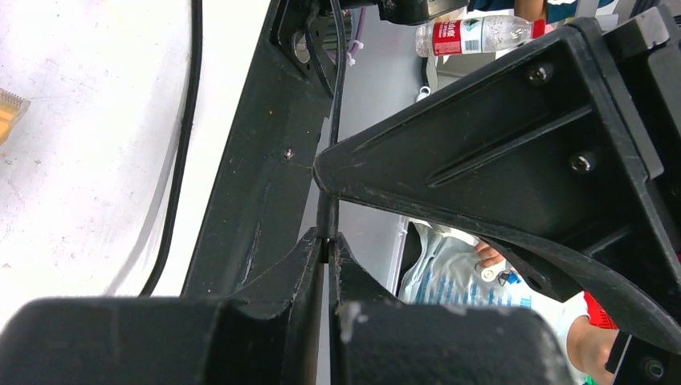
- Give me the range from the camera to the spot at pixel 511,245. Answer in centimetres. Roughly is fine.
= 14
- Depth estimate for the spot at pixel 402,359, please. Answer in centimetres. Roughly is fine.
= 3
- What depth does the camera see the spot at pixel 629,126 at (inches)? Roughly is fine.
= 4
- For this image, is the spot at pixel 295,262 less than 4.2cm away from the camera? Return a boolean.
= false
